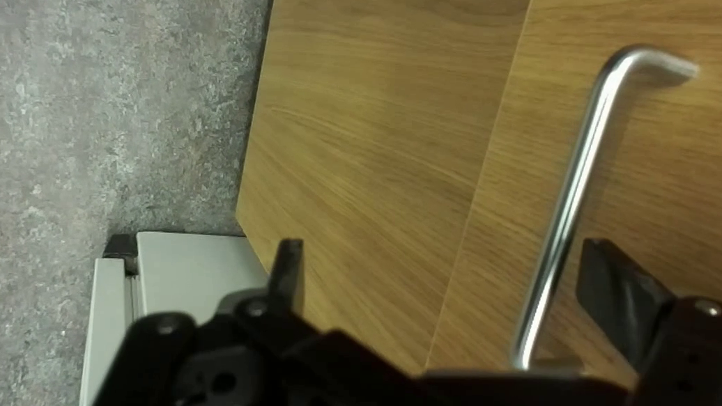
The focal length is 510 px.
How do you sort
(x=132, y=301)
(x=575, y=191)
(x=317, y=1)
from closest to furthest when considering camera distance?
(x=575, y=191) < (x=317, y=1) < (x=132, y=301)

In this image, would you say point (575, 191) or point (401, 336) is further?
point (401, 336)

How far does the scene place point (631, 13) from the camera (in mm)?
171

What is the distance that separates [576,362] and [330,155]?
0.332 m

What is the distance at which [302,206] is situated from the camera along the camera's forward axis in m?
0.535

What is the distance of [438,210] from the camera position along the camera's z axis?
31.8cm

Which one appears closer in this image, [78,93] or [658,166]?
[658,166]

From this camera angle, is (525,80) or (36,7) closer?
(525,80)

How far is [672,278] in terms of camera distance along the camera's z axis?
153mm

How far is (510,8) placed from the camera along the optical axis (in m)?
0.274

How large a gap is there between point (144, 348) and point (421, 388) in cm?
5.5

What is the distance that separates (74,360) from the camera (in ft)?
2.886

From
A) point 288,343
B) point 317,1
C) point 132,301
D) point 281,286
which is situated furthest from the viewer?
point 132,301

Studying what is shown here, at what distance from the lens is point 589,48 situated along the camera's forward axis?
185 mm

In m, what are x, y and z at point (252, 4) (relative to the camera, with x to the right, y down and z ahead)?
(-0.177, -0.324, 0.817)

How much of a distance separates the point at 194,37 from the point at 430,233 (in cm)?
64.0

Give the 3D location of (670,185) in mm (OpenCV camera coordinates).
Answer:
(92, -5, 156)

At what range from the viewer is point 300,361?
0.091 m

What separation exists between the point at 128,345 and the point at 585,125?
130mm

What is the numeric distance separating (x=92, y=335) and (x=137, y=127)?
368mm

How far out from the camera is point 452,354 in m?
0.237

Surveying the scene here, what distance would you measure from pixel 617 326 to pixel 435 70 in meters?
0.226

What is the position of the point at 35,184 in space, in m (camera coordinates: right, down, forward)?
(-0.510, -0.029, 0.781)
